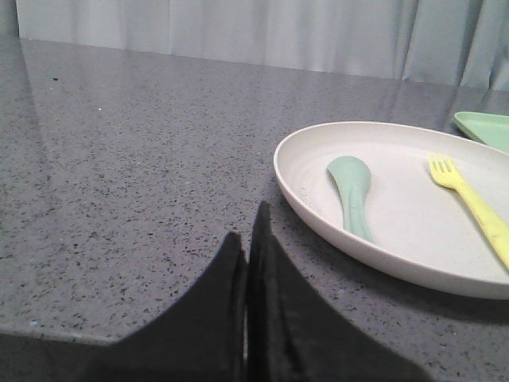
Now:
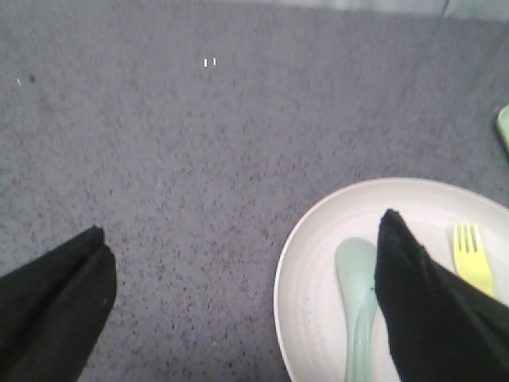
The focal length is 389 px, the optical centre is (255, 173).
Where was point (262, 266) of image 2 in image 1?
[260, 175]
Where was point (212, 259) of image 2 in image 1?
[213, 170]
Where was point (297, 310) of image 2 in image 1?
[294, 192]
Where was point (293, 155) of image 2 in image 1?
[283, 126]
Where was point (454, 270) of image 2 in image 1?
[433, 182]
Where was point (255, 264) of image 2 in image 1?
[253, 174]
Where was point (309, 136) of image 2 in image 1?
[297, 118]
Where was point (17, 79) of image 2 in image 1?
[42, 79]
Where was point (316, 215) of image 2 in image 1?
[308, 136]
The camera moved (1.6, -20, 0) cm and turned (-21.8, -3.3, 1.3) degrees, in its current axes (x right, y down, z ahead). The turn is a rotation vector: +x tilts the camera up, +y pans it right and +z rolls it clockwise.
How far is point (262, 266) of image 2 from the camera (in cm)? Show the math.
Same point in image 1: (260, 175)
Lens distortion: small
With the camera's turn undone = (260, 175) rotated by (21.8, 3.3, -1.3) degrees = (282, 19)
Disparity in y = 19 − 266 = -247 px
Pixels from centre = 19 − 173 = -154 px
Depth = (focal length × move down − pixels from centre × move ahead) / disparity = (389 × (-20) − (-154) × 0) / (-247) = (-7780 − 0) / (-247) = -7780 / (-247) = 31.5 cm
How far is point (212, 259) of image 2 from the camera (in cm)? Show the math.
Same point in image 1: (213, 170)
Lens distortion: small
With the camera's turn undone = (213, 170) rotated by (21.8, 3.3, -1.3) degrees = (232, 15)
Disparity in y = 15 − 259 = -244 px
Pixels from centre = 15 − 173 = -158 px
Depth = (focal length × move down − pixels from centre × move ahead) / disparity = (389 × (-20) − (-158) × 0) / (-244) = (-7780 − 0) / (-244) = -7780 / (-244) = 31.9 cm
